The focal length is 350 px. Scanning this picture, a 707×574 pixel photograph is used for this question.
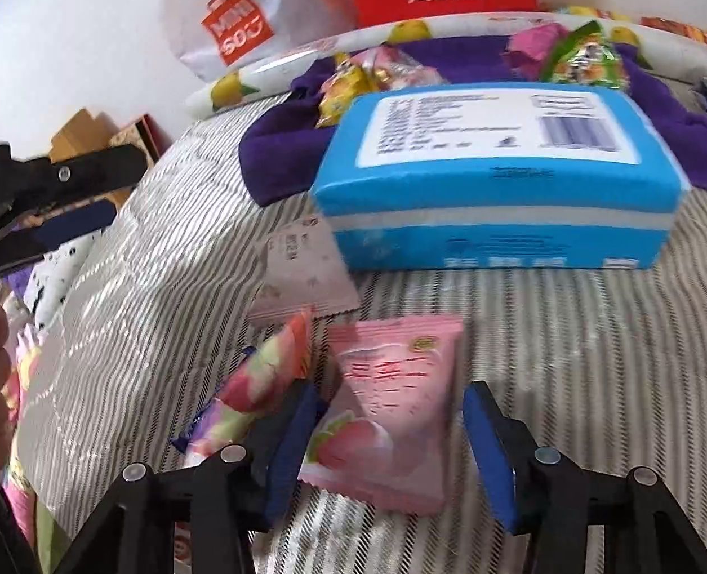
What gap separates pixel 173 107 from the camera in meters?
0.63

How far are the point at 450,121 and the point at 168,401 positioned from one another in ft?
0.65

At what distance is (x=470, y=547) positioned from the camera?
0.09 meters

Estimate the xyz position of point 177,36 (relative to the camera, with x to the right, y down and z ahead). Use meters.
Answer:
(-0.273, -0.371, 0.365)

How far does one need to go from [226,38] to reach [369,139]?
40.2cm

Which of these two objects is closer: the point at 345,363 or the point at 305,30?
the point at 345,363

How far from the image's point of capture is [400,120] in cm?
14.4

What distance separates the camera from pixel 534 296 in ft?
0.45

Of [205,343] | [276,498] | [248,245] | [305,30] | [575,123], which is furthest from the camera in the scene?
[305,30]

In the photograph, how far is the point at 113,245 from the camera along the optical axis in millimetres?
313

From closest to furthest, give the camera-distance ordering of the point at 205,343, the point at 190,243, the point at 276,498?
the point at 276,498 < the point at 205,343 < the point at 190,243

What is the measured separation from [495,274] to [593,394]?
70 mm

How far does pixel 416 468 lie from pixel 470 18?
1.325 feet

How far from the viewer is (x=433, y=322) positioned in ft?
0.41

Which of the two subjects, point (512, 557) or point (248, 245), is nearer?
point (512, 557)

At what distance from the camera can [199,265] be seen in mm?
230

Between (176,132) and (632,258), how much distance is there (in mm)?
870

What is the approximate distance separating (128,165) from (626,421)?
22.1 cm

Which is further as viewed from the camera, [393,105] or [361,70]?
[361,70]

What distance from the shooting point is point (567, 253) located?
131mm

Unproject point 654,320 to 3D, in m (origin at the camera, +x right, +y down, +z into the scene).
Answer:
(0.131, 0.014, 0.109)

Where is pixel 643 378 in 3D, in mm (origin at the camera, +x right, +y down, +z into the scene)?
(114, 36, 99)

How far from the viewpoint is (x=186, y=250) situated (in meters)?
0.24
